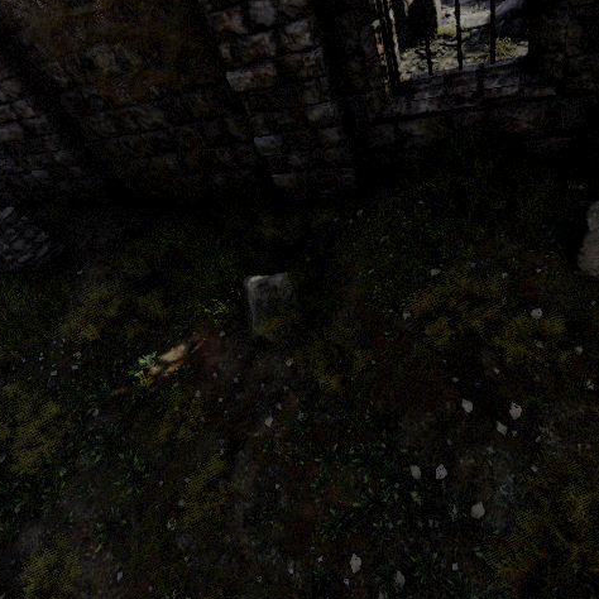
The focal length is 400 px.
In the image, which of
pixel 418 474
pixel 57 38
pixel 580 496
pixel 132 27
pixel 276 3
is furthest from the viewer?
pixel 57 38

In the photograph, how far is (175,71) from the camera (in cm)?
561

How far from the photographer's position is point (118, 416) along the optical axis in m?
5.48

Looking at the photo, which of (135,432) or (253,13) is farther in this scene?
(135,432)

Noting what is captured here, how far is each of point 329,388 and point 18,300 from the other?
18.6 feet

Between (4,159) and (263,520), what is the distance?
31.1 feet

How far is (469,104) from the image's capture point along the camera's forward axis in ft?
15.5

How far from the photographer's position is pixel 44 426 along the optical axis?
18.0 ft

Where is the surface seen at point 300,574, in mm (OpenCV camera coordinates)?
(8, 2458, 3943)

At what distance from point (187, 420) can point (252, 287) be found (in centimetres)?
189

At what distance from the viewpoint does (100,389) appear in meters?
5.64

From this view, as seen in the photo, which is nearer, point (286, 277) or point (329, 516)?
point (329, 516)

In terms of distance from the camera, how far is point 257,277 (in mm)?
5836

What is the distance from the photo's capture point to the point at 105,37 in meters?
5.51

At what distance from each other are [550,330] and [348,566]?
280cm

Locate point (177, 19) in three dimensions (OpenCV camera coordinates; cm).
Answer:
(-160, -369, 498)

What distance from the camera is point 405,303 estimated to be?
4.62 m

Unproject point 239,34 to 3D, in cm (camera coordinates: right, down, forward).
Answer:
(-73, -322, 460)

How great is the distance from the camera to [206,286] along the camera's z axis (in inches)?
237

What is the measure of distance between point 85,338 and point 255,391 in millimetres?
2889

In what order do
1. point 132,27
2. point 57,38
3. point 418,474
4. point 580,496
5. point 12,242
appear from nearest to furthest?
point 580,496, point 418,474, point 132,27, point 57,38, point 12,242

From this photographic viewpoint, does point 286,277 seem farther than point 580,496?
Yes

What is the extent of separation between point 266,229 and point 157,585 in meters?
4.58
